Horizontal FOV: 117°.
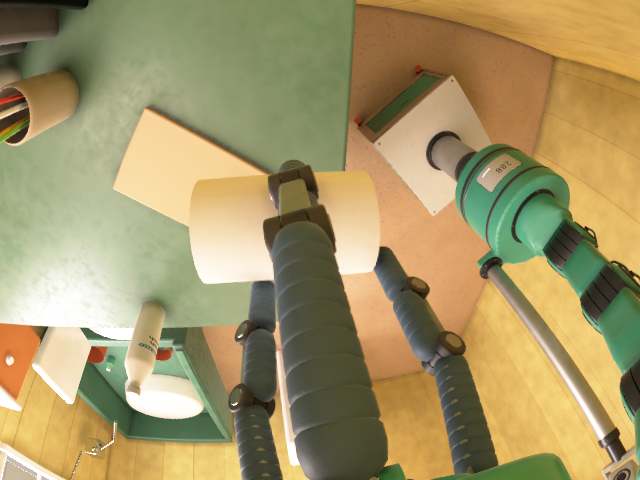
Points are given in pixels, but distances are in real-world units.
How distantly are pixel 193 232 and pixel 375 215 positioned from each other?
0.096 m

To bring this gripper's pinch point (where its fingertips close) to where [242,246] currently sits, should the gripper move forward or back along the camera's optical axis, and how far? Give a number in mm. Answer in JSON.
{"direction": "back", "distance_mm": 18}

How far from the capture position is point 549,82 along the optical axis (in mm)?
1499

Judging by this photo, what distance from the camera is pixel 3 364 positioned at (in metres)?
0.940

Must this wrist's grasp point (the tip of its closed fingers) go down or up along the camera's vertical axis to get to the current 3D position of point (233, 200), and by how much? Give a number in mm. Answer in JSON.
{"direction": "up", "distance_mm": 28}

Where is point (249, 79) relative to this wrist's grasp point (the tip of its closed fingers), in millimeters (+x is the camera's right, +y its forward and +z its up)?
(-129, 346, 306)

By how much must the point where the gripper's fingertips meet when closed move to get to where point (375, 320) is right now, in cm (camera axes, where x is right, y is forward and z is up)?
(45.2, 228.8, -64.5)

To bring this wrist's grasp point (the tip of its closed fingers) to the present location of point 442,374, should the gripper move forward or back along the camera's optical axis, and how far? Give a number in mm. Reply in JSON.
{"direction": "back", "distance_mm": 61}

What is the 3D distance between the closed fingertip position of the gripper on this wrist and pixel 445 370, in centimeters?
9.4

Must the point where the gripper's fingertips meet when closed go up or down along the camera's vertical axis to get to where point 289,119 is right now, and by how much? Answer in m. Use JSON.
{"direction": "up", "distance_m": 0.243}

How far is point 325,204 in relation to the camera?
0.162m

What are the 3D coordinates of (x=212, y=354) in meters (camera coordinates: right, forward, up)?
(-0.895, 2.393, -0.953)

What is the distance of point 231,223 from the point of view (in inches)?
6.12

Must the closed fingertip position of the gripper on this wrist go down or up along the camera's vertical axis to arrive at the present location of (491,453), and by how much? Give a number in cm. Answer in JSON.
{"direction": "down", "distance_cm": 6.4}

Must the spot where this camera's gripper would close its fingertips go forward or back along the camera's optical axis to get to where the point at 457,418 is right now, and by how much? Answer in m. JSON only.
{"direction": "back", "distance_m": 0.082}

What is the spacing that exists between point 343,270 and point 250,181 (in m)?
0.073

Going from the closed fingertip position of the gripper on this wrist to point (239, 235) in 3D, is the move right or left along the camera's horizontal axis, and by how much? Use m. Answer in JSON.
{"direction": "left", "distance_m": 0.039}

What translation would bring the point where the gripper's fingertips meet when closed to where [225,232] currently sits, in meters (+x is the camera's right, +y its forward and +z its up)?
(-0.046, -0.021, 0.011)

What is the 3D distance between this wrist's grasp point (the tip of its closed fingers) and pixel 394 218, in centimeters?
180.5

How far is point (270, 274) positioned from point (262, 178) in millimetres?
54
